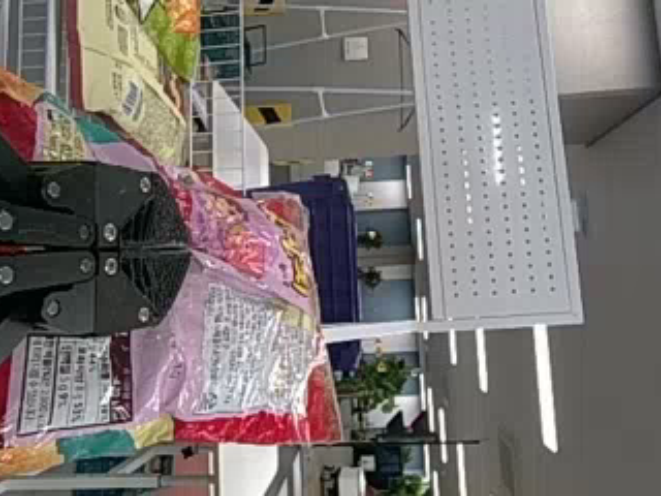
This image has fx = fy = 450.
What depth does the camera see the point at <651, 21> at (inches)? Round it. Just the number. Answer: 88
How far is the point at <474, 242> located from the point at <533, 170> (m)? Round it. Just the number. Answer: 0.12
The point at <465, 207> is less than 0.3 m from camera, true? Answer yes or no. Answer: no
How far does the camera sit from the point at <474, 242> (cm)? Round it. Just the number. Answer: 55
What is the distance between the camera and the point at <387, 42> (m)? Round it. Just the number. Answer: 2.40
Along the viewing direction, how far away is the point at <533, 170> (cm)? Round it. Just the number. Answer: 56
